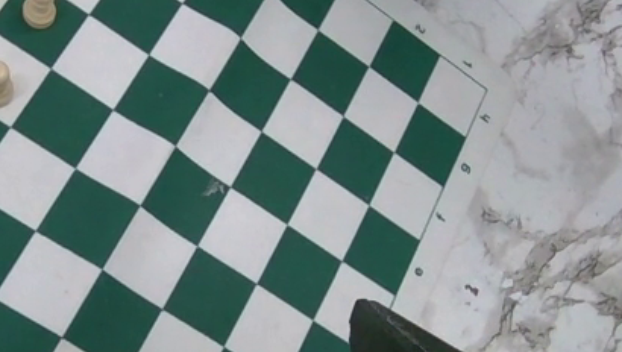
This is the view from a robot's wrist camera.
The depth at the spot at (396, 22) is 16.6 inches.
The vector from the spot at (413, 3) to the spot at (521, 69) has a length of 3.3 inches.
From the lens, the spot at (521, 69) is about 18.1 inches away.
The spot at (452, 254) lies at roughly 15.8 inches from the camera.
Between the spot at (87, 67) and the spot at (413, 3), the lens is nearest to the spot at (87, 67).
The z-distance from the camera to the spot at (326, 234) is 14.4 inches.
